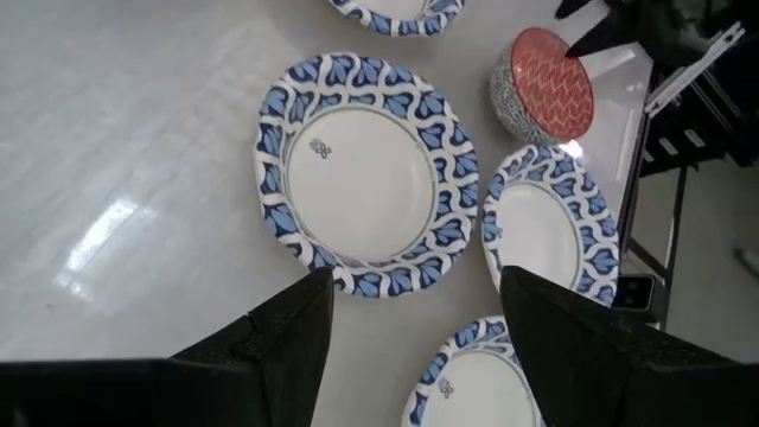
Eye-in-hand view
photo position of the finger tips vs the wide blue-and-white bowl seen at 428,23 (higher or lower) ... lower
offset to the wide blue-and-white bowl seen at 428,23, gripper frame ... right 1.1 inches, up 4.0 inches, forward 11.0 inches
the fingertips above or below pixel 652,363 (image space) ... above
